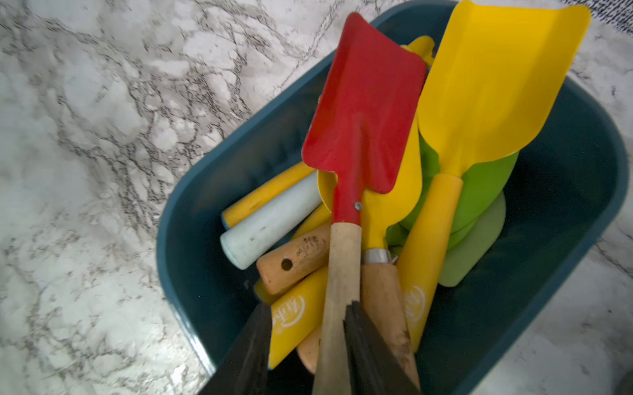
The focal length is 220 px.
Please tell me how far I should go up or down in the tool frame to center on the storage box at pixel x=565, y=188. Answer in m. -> The gripper's vertical error to the storage box at pixel x=565, y=188, expressed in its own frame, is 0.027 metres up.
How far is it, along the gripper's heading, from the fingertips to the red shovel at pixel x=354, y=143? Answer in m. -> Roughly 0.057 metres.
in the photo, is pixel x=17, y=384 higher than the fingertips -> No.
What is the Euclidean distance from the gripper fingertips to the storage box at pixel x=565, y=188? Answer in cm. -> It's 17.6 centimetres.
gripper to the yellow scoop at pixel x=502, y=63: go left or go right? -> right
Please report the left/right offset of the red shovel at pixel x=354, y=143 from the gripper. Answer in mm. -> 25 millimetres to the right to line up with the red shovel at pixel x=354, y=143.
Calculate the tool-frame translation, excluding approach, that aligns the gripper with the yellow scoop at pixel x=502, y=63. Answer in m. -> Aligning the claw with the yellow scoop at pixel x=502, y=63 in the end effector's frame takes 0.119 metres to the right and 0.093 metres up.
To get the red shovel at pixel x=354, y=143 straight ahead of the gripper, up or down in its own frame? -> In gripper coordinates, the vertical direction toward the red shovel at pixel x=354, y=143 is up.
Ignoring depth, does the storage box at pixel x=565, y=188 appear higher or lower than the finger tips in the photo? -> The storage box at pixel x=565, y=188 is higher in the photo.
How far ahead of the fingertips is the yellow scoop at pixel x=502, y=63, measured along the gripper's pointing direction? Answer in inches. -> 3.7 inches more.
